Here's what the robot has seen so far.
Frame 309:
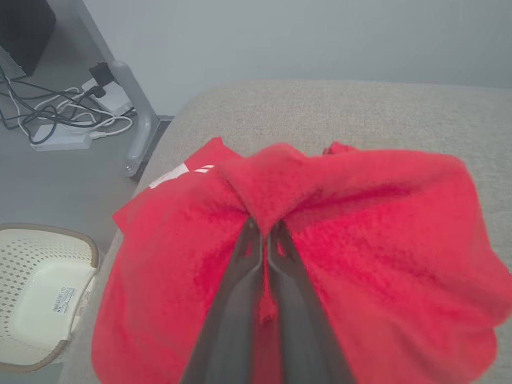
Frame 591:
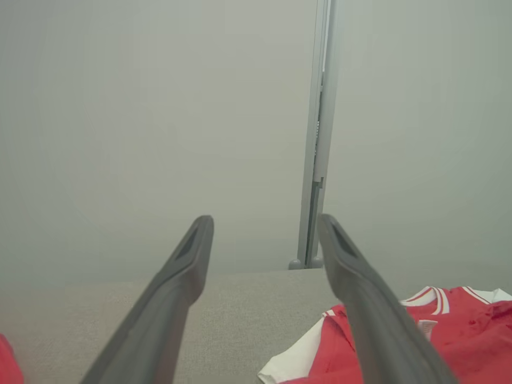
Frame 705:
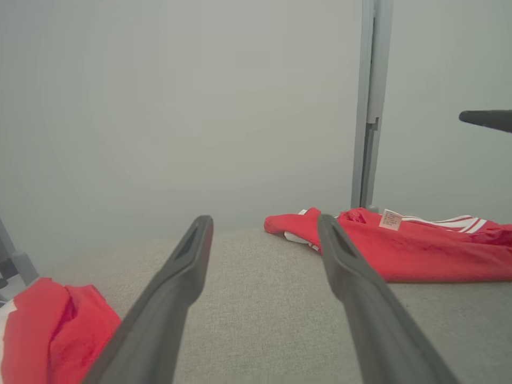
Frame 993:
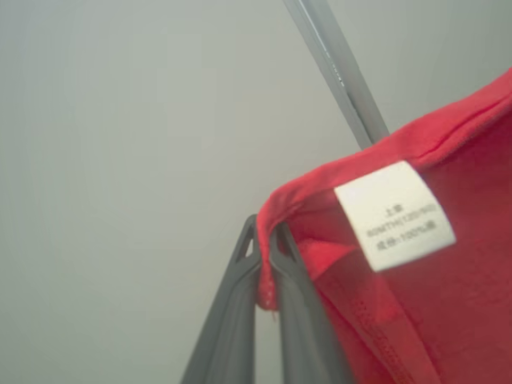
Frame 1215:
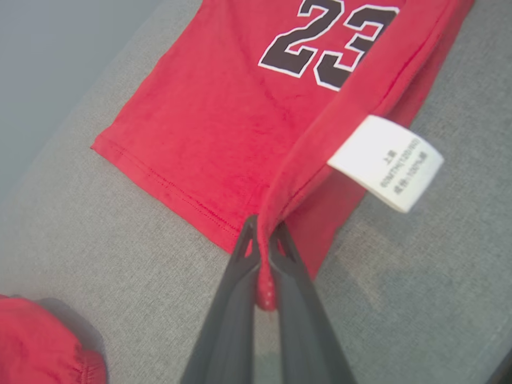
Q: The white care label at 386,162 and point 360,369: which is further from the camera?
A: point 360,369
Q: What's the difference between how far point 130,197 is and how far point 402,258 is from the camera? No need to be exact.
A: about 8 centimetres
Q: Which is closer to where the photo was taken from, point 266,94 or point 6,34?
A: point 266,94
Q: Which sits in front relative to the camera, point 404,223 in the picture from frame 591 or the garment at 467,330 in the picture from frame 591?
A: the garment at 467,330 in the picture from frame 591
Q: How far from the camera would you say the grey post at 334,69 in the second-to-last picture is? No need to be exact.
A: about 50 centimetres
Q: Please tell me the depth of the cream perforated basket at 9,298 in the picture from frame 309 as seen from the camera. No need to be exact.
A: about 56 centimetres
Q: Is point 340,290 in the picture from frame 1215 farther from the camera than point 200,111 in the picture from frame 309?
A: no
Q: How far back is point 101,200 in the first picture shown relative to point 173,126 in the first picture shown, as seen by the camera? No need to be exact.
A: about 38 centimetres
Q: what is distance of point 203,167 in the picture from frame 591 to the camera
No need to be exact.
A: about 68 centimetres
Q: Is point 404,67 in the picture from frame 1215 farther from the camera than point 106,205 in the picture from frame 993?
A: no
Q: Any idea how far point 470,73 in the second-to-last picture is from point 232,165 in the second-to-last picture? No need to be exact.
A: about 59 centimetres
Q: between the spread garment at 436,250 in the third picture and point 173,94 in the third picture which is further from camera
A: point 173,94 in the third picture
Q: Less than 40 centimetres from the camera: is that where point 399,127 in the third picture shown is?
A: no
